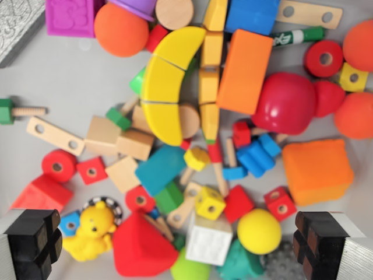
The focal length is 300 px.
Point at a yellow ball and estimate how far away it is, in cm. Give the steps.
Position in the image: (259, 231)
Edge pixels: (248, 213), (271, 251)
Size in pixels = √((271 - 248)² + (251 - 213)²) = 44 px
Real size ≈ 6.0 cm
Depth = focal length × real size / size in pixels = 300 × 6.0 / 44 = 40.9 cm
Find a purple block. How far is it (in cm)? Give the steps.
Position in the image: (70, 16)
Edge pixels: (46, 19), (94, 19)
Size in pixels = 94 - 46 = 48 px
Real size ≈ 5.2 cm
Depth = focal length × real size / size in pixels = 300 × 5.2 / 48 = 32.5 cm
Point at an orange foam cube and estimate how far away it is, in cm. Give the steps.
Position in the image: (316, 170)
Edge pixels: (286, 176), (349, 164)
Size in pixels = √((349 - 286)² + (176 - 164)²) = 64 px
Real size ≈ 8.2 cm
Depth = focal length × real size / size in pixels = 300 × 8.2 / 64 = 38.4 cm
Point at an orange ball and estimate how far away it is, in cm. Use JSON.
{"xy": [119, 29], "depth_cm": 32.3}
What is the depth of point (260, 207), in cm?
45.4
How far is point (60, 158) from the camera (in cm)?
42.5
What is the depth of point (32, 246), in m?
0.093
